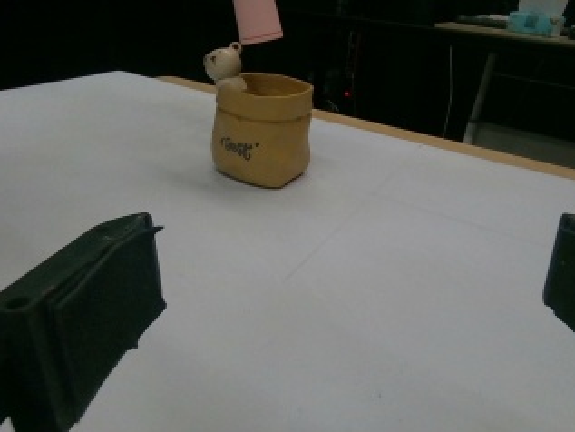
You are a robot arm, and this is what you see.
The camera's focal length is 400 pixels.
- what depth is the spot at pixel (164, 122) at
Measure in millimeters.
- About 458 millimeters.
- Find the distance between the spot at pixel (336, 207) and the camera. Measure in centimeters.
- About 30.5 centimeters.
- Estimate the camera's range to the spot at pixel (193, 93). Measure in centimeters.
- About 56.7 centimeters.
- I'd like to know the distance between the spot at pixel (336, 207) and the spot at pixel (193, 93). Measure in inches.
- About 13.9 inches.
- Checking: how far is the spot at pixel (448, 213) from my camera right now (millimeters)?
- About 302 millimeters.
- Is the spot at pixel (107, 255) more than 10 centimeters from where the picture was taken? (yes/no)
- No.
